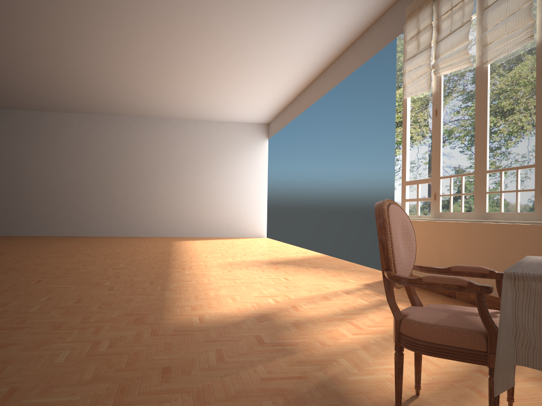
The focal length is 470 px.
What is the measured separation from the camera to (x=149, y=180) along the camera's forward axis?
15674 millimetres

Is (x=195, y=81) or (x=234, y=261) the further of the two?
(x=195, y=81)

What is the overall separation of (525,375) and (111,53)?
30.0 ft

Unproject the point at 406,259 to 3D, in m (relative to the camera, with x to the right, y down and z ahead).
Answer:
(0.62, 0.23, 2.14)

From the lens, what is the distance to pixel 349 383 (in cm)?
238

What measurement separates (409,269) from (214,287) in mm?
3469

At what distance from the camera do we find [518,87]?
13.9ft

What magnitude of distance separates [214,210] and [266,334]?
42.5ft

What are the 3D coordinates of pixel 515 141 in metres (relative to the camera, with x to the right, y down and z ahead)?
(2.22, -0.61, 4.26)

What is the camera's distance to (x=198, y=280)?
19.1 feet

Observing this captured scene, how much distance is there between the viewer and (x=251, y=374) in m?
2.48

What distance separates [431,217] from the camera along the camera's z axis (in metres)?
5.62

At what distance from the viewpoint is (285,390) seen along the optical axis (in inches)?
89.0

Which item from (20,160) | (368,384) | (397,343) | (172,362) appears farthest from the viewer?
(20,160)

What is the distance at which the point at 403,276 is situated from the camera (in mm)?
1924

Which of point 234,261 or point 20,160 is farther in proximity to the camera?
point 20,160

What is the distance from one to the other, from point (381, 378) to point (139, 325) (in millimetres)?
1868

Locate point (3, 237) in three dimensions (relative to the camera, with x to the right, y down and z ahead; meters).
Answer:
(-7.92, 0.86, 13.91)

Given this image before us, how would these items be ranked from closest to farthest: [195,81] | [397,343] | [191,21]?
[397,343] → [191,21] → [195,81]

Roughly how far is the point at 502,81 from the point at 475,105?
41cm

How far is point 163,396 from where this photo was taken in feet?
7.10

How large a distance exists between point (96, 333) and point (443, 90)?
448 centimetres

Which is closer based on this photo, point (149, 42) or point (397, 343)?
point (397, 343)
